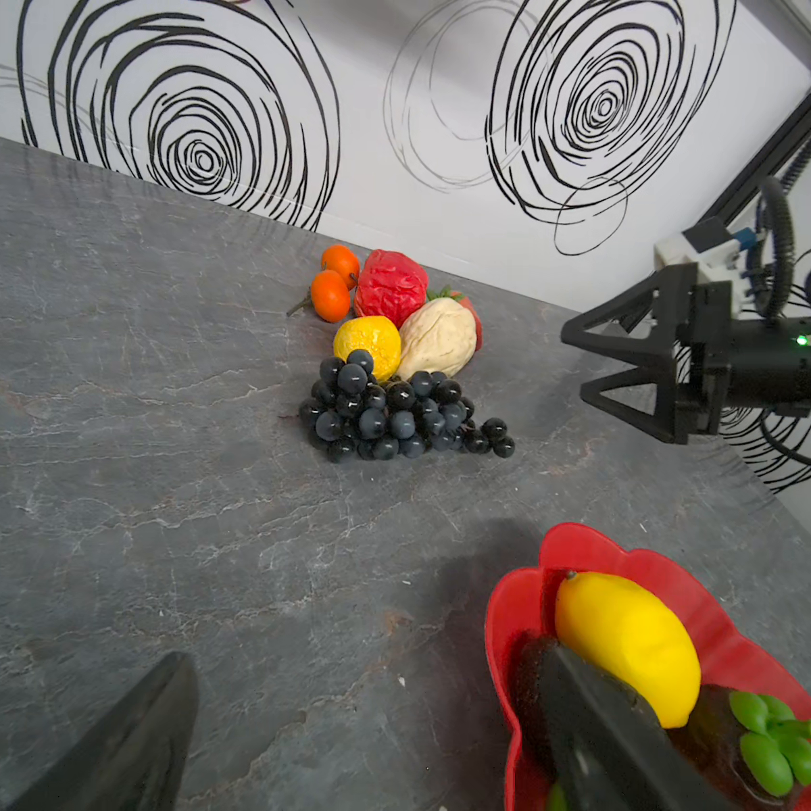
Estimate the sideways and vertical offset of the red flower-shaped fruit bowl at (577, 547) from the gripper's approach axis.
It's 13.3 cm right and 12.0 cm down.

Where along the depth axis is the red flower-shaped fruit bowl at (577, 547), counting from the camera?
Estimated at 29.4 cm.

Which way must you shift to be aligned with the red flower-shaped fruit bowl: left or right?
I'd say right.

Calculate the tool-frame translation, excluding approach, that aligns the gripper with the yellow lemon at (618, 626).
Shift 13.2 cm right and 12.0 cm down.

